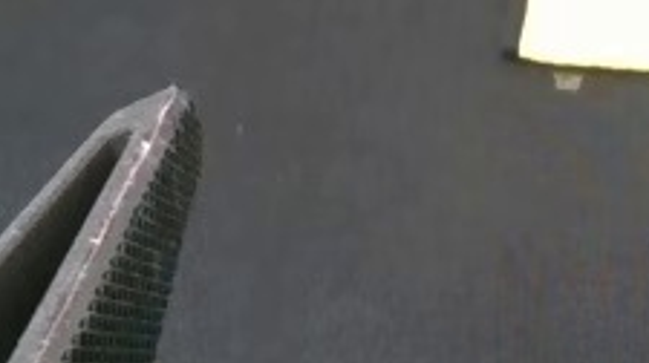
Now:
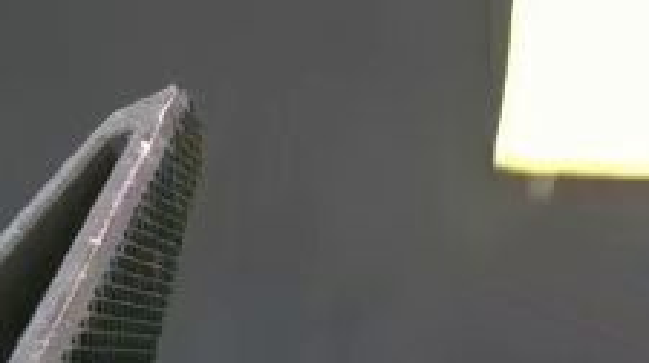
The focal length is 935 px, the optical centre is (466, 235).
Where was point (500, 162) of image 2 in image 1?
[523, 55]
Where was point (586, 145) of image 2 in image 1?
[611, 45]
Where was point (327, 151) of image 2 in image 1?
[338, 44]
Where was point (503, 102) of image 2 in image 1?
out of view
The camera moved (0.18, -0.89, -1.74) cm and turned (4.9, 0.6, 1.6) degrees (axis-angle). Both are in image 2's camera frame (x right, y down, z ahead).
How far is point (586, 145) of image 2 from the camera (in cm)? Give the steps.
Same point in image 1: (611, 45)
Lens distortion: small
Corrected for the turn = (611, 45) rotated by (-4.9, -0.6, -1.6) degrees = (595, 123)
Parallax in y = 123 - 145 = -22 px
Pixels from centre = 123 - 235 = -112 px
Depth = (focal length * move down - pixels from centre * move ahead) / parallax = (935 * (-0.89) - (-112) * (-1.74)) / (-22) = (-832.15 - 194.88) / (-22) = -1027.03 / (-22) = 46.7 cm
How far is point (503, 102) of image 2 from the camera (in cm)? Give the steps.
Same point in image 1: out of view, so can't triangulate
Estimated depth ~ 50.2 cm
